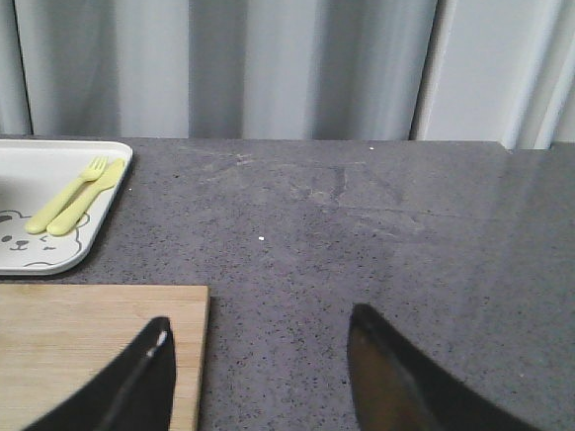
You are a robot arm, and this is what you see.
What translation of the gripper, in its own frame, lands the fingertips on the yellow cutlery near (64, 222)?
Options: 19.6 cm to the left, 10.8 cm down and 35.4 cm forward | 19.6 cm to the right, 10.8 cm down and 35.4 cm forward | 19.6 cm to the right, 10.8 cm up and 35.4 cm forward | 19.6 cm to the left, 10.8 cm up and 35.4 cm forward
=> 19.6 cm to the left, 10.8 cm down and 35.4 cm forward
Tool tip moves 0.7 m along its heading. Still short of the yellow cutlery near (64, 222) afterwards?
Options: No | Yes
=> No
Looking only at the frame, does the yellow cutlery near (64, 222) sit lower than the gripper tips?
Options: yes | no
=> no
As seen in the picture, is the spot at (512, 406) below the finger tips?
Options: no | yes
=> yes
